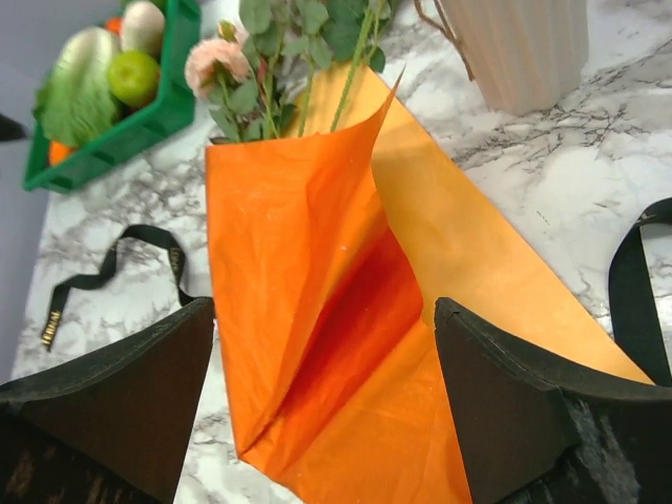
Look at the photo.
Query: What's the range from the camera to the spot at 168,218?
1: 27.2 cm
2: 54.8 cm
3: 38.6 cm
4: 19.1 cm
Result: 2
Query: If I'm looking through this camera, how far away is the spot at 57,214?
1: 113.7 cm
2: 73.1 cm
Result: 2
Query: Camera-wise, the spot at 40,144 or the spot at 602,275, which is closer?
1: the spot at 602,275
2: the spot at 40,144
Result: 1
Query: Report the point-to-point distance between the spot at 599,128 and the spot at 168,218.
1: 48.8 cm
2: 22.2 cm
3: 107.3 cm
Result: 1
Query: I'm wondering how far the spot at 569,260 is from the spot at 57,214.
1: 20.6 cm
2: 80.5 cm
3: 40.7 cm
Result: 2
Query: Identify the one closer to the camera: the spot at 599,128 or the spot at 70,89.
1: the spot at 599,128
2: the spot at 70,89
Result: 1
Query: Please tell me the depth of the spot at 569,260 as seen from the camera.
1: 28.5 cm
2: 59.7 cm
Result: 1
